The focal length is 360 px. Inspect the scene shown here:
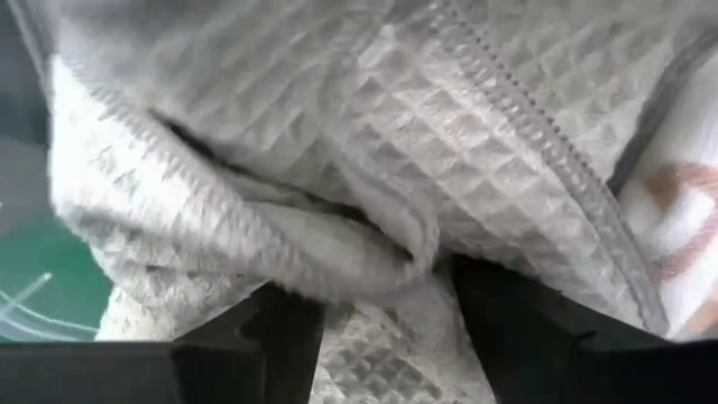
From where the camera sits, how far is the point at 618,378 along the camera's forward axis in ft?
0.169

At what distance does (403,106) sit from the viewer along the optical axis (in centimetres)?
7.9

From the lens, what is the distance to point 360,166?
85 mm

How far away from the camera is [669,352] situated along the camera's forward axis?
4.4cm

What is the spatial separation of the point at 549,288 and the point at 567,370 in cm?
2.1

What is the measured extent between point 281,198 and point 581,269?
7.5 centimetres

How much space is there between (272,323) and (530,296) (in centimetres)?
5.2

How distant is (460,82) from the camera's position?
0.258 feet

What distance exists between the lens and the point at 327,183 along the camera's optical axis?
3.59 inches

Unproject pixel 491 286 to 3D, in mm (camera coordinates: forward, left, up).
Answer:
(87, -32, -20)

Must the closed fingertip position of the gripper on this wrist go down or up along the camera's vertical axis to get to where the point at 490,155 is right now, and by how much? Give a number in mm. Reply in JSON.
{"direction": "up", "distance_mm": 29}

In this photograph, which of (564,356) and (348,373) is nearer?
(564,356)

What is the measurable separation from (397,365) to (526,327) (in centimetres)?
4.0

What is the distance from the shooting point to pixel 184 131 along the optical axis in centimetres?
8.7

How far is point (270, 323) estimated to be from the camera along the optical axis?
0.212 ft

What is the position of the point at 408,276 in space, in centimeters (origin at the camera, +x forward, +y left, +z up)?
(8.7, -1.2, -1.7)

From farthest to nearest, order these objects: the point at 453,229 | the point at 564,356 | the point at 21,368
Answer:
the point at 453,229 > the point at 564,356 > the point at 21,368

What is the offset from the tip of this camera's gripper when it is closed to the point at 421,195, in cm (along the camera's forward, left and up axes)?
(-2.4, -0.4, 2.0)

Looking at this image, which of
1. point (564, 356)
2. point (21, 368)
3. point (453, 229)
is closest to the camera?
point (21, 368)

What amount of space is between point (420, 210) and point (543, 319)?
3.3 centimetres

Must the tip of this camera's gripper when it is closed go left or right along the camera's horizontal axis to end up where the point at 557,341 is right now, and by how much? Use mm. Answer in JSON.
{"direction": "right", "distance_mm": 25}

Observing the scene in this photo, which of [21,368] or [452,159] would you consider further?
[452,159]

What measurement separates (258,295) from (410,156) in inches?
1.75

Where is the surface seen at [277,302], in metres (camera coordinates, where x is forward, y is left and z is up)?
(0.073, 0.016, -0.020)

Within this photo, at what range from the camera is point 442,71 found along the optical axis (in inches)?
3.08

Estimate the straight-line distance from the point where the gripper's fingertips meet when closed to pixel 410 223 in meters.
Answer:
0.028
